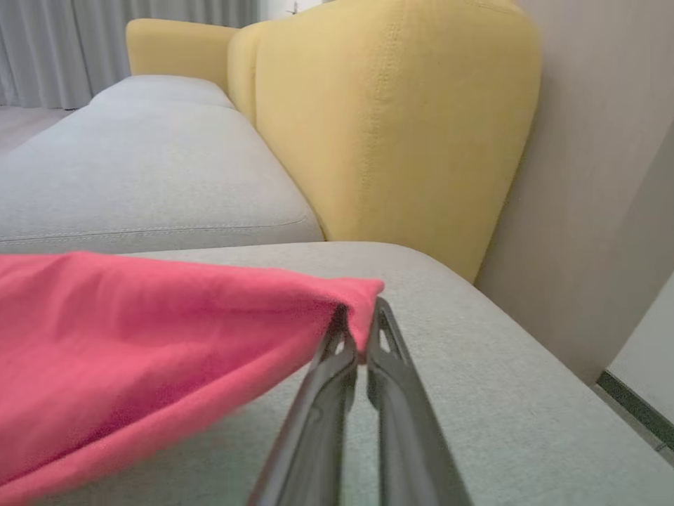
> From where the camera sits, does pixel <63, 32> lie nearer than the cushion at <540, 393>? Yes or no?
No
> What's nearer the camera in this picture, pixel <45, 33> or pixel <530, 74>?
pixel <530, 74>
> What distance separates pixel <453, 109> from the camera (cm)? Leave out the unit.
48.4
